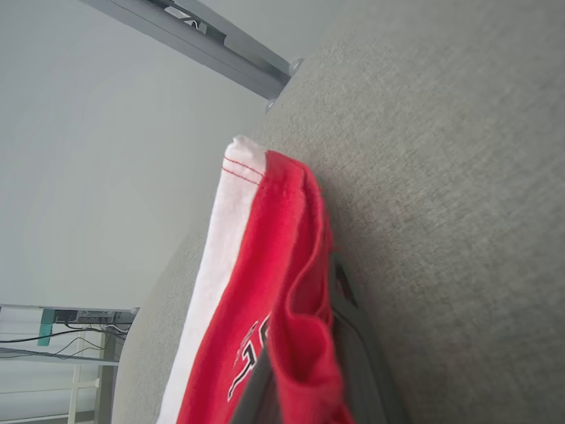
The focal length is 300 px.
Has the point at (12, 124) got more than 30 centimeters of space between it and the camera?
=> yep
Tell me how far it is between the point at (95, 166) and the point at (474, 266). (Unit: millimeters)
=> My estimate is 692 millimeters.
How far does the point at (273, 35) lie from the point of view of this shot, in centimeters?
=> The camera is 48.8 centimeters from the point at (273, 35).
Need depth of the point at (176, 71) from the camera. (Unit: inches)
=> 19.7 inches.
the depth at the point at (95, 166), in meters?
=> The camera is 0.622 meters from the point at (95, 166).
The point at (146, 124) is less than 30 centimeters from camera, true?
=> nope
